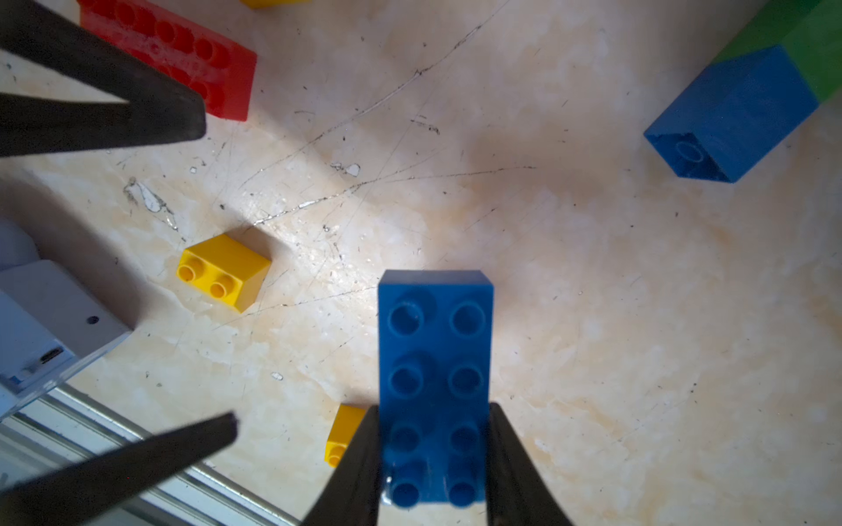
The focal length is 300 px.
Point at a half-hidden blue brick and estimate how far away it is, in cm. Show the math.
Location: (750, 99)
Edge pixels: (698, 76), (767, 152)
Span in the image = sqrt((767 - 698)^2 + (152 - 76)^2) = 103 px
True span ≈ 4.4 cm
Distance from the camera = focal length * true span / span in the image = 300 * 4.4 / 103 = 12.8 cm
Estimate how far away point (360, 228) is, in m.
0.170
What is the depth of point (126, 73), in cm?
7.5
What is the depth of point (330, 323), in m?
0.189
